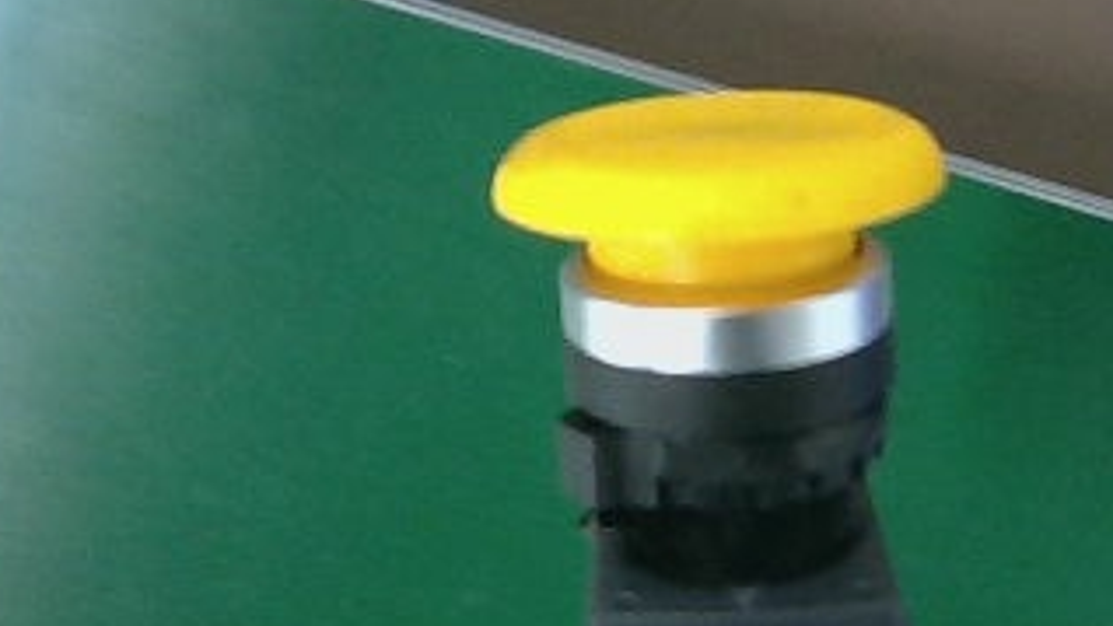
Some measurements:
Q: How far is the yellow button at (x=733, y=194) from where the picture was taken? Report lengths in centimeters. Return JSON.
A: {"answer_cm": 13.2}
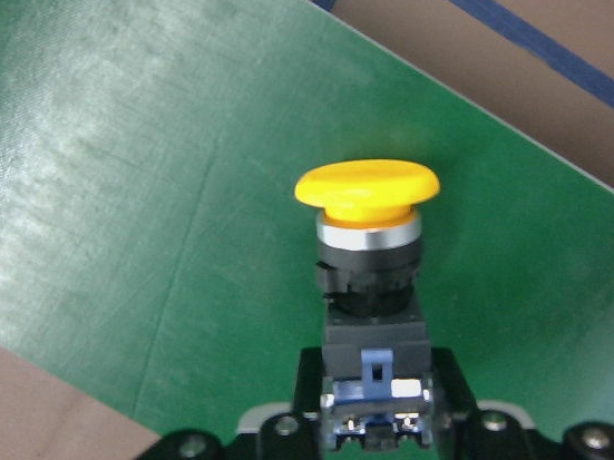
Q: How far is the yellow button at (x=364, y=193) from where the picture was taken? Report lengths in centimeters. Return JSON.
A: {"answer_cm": 13.8}
